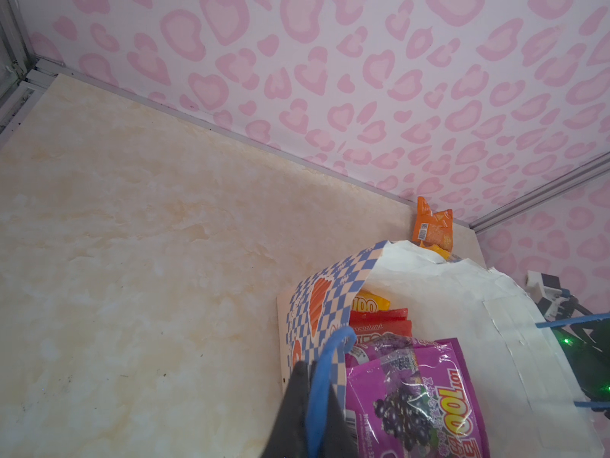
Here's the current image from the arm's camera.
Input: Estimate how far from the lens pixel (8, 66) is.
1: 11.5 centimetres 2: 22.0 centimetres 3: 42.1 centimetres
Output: 3: 42.1 centimetres
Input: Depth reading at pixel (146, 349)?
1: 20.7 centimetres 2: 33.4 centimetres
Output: 2: 33.4 centimetres
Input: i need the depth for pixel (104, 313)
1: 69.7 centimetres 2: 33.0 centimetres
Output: 2: 33.0 centimetres
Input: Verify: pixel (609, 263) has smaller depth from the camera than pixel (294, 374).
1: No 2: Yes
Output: 1: No
